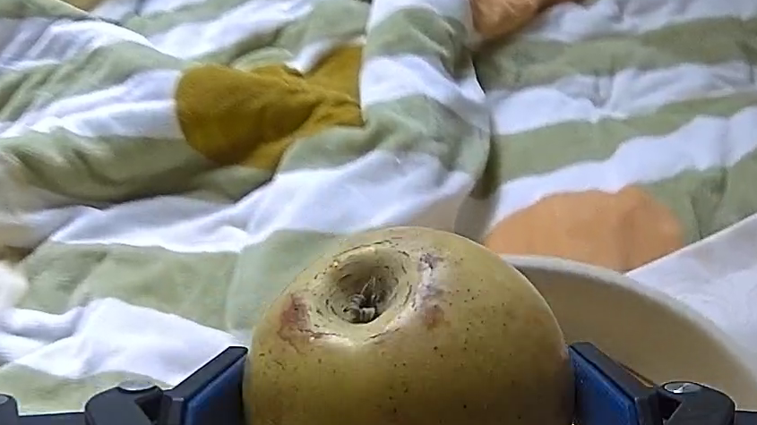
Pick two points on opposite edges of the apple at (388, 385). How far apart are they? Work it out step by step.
Real size ≈ 6.4 cm
Opposite edges: (241, 385), (573, 385)
Size in pixels = 573 − 241 = 332 px
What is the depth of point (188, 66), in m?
0.584
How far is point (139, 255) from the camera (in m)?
0.506
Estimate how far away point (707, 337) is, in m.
0.208
